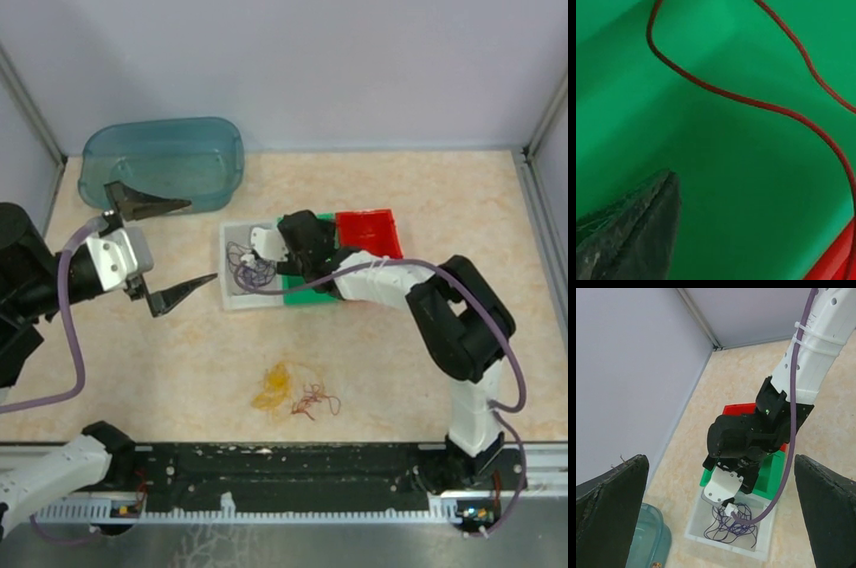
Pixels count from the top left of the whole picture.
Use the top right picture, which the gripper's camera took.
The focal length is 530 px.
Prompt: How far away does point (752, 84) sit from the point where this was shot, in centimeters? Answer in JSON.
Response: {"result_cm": 21.6}

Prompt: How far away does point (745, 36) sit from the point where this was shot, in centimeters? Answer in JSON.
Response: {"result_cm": 20.9}

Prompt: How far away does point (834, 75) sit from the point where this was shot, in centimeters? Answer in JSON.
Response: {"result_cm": 18.1}

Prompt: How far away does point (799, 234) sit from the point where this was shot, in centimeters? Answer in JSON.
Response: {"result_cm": 16.6}

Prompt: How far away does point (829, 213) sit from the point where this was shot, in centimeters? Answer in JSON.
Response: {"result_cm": 16.9}

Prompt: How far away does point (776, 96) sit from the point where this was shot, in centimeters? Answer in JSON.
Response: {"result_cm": 20.6}

